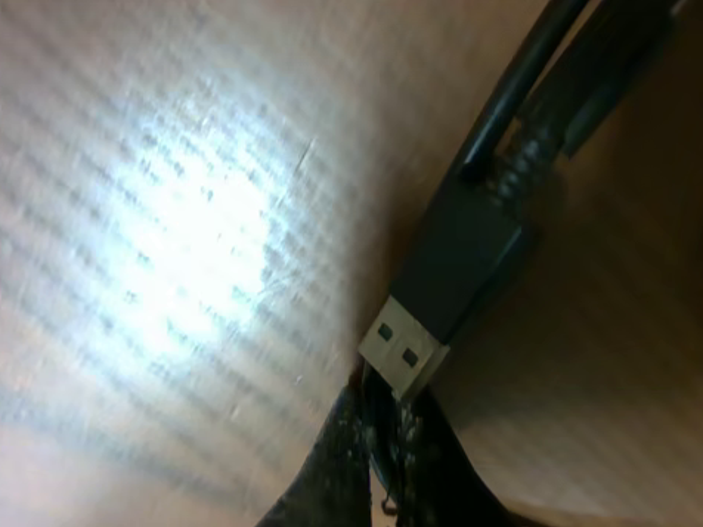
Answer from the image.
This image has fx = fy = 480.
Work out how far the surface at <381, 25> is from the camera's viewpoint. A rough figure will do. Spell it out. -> Seven centimetres
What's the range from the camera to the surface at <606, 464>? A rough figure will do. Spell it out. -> Ten centimetres
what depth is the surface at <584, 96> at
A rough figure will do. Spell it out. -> Seven centimetres
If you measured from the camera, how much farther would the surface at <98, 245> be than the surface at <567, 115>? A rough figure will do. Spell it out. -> Two centimetres
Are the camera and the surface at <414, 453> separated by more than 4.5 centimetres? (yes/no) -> Yes
